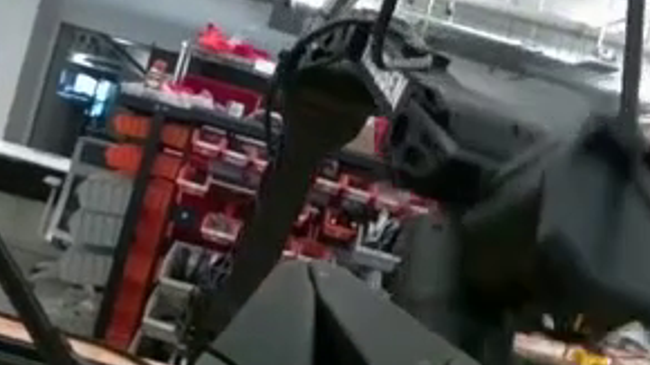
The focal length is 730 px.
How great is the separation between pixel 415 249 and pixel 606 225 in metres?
0.097

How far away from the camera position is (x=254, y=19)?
5.066 meters

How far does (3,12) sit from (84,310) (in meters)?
2.900

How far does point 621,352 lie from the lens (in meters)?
2.837

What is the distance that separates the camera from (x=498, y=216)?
0.300 meters

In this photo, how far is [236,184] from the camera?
2.698 meters

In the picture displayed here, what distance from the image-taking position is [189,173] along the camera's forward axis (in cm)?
269.7

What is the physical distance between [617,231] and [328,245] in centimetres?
213.5

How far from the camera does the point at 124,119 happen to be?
2.787m

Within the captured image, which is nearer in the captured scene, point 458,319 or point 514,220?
point 514,220

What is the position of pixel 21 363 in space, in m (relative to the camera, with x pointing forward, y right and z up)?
(0.701, -0.307, -0.184)

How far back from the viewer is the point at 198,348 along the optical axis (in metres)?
0.733

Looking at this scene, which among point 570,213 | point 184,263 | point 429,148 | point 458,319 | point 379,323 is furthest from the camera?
point 184,263

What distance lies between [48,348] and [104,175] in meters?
2.274

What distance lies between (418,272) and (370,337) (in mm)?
262

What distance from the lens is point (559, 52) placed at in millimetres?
4923

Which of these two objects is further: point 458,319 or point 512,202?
point 458,319

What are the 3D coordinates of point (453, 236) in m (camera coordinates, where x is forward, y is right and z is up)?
(0.336, 0.056, -0.024)

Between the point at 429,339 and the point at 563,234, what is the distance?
20.3 centimetres

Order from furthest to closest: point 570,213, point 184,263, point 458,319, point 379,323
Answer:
point 184,263
point 458,319
point 570,213
point 379,323

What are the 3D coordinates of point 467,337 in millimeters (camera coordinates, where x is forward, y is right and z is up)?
(314, 58, -65)

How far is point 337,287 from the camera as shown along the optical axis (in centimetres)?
9.4
